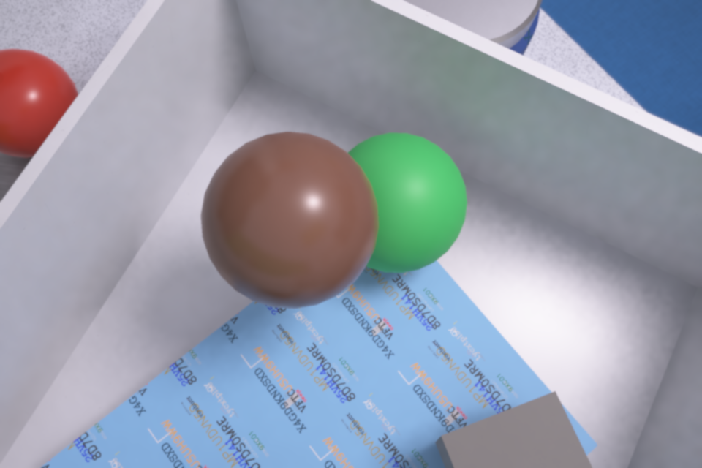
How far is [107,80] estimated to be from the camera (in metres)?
0.245

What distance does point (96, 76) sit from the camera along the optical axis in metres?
0.245

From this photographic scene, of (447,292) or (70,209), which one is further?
(447,292)

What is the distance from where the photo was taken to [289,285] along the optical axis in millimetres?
216

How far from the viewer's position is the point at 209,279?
342 mm

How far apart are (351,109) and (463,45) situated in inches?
4.62

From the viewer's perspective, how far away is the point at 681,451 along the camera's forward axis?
10.88 inches

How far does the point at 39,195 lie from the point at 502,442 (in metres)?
0.208

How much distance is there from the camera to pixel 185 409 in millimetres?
298

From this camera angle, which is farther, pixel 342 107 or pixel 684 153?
pixel 342 107

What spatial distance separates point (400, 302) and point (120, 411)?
148 millimetres

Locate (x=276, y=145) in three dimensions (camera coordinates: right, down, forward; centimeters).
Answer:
(-2.7, -3.2, 21.9)

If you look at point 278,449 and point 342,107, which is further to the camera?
point 342,107

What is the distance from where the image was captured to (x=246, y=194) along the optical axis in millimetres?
210

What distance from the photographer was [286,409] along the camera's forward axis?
298 millimetres

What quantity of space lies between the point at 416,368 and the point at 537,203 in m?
0.120

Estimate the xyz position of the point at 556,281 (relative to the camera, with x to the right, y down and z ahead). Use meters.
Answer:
(0.116, 0.026, 0.342)
